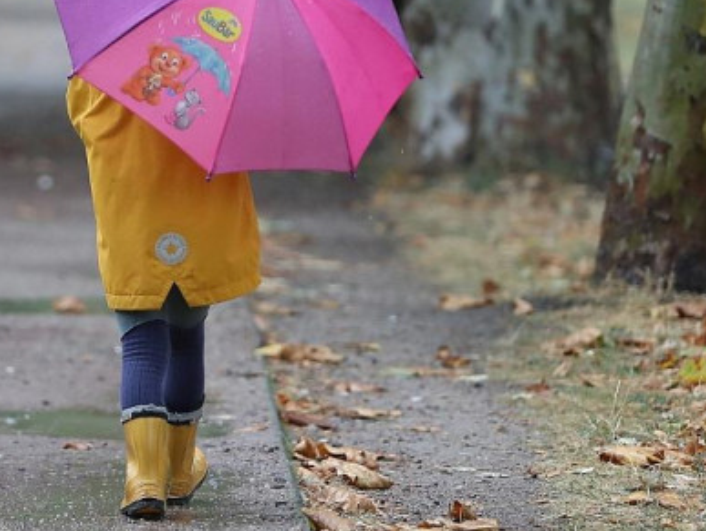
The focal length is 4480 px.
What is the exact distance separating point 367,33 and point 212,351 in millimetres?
5807

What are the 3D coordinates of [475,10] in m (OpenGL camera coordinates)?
(0.77, 1.60, -28.15)

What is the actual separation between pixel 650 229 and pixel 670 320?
1238 millimetres

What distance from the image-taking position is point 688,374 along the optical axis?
14.7 meters

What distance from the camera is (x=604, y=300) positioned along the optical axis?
17971 millimetres

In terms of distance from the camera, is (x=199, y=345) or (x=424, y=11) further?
(x=424, y=11)

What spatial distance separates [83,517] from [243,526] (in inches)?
22.5

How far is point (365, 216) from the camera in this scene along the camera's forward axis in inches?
1023

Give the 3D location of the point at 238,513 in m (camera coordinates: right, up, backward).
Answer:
(-0.30, -0.64, -11.58)

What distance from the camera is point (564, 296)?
1859 cm

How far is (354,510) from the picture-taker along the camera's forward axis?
460 inches

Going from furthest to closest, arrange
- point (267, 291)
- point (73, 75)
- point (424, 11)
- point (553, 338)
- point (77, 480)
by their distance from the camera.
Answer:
point (424, 11), point (267, 291), point (553, 338), point (77, 480), point (73, 75)

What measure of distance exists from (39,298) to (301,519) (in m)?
8.57

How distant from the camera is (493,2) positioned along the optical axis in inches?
1103

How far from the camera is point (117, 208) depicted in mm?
11230

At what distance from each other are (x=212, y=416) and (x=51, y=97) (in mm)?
27896

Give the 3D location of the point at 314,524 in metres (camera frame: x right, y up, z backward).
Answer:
(-0.10, -0.65, -11.27)

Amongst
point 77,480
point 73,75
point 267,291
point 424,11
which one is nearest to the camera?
point 73,75

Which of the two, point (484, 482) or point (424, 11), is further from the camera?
point (424, 11)

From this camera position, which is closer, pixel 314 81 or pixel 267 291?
pixel 314 81

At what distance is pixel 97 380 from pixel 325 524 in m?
4.93

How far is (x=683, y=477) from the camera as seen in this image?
39.9 ft

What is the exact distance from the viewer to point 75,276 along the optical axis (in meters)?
21.1
